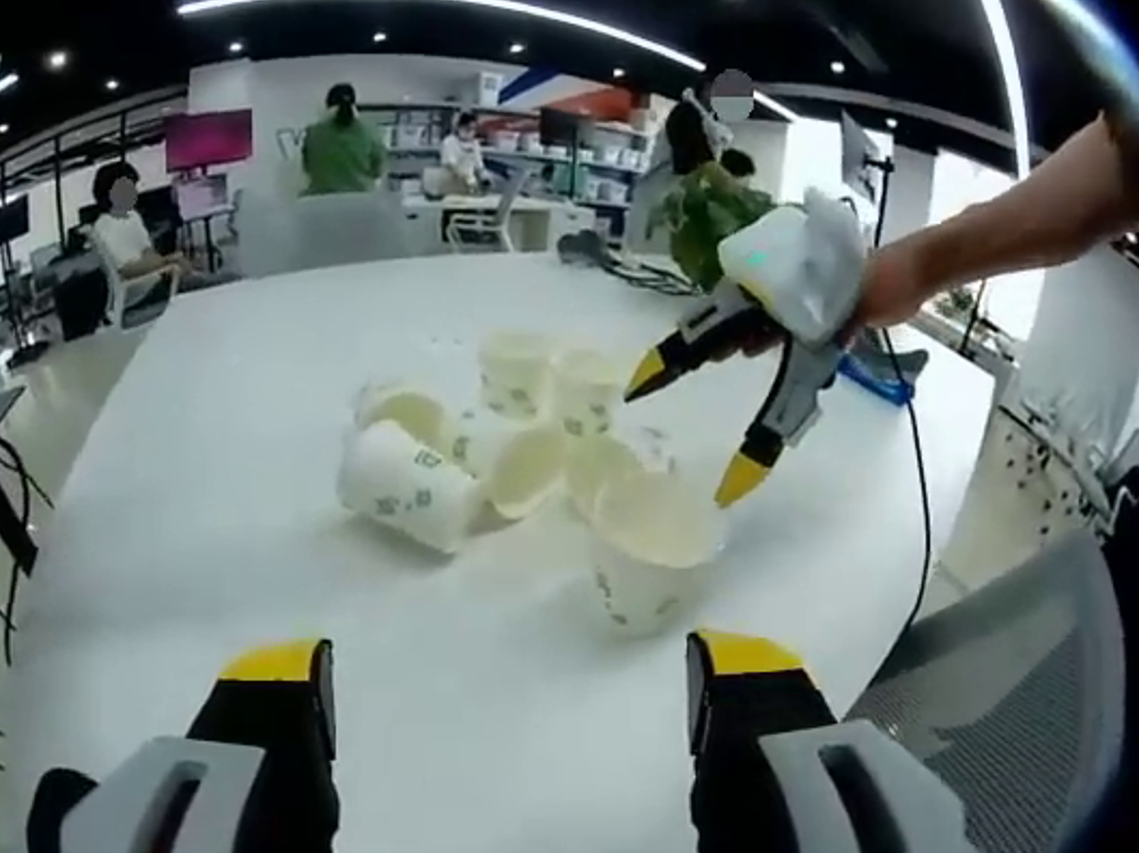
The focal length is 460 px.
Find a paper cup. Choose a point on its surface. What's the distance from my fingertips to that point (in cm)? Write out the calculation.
Where the fingertips would meet: pixel (496, 605), depth: about 12.4 cm
Paper cup: pixel (399, 483), depth: about 28.0 cm
Ahead = object depth - fingertip depth = 28.0 - 12.4 = 15.6 cm
Right of the fingertips: about -6.4 cm
Down from the fingertips: about -1.7 cm
Straight-line distance = sqrt(ahead^2 + right^2 + down^2) = sqrt(15.6^2 + (-6.4)^2 + (-1.7)^2) = 16.9 cm
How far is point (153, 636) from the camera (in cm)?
20.8
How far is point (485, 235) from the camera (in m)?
2.69
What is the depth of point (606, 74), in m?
4.29
